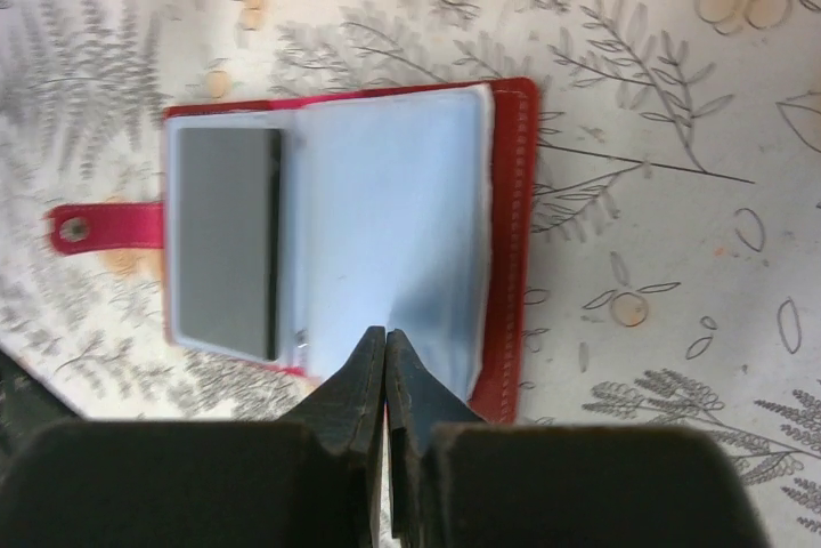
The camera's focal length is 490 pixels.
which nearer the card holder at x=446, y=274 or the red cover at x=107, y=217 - The card holder.
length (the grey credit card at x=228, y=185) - 8.4 centimeters.
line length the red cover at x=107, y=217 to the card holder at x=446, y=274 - 15.3 centimeters.
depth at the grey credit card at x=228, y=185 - 18.5 centimeters.
